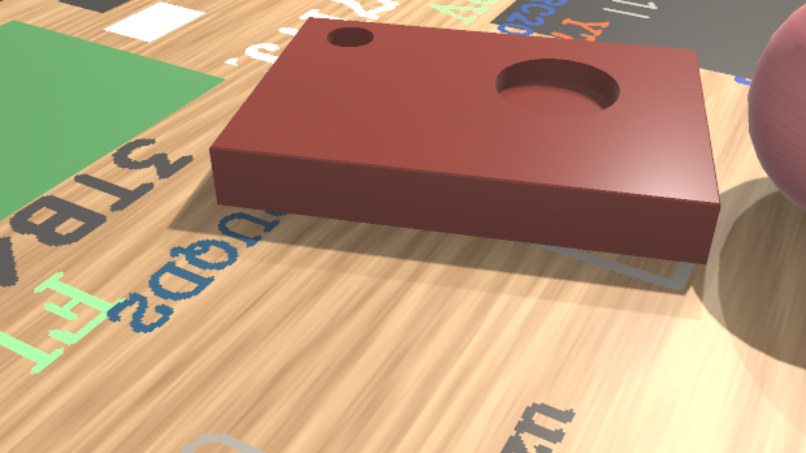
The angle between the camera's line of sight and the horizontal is 36°.
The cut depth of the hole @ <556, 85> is 0.3 in.
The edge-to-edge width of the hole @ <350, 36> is 0.6 in.
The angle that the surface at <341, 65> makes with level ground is 0°.
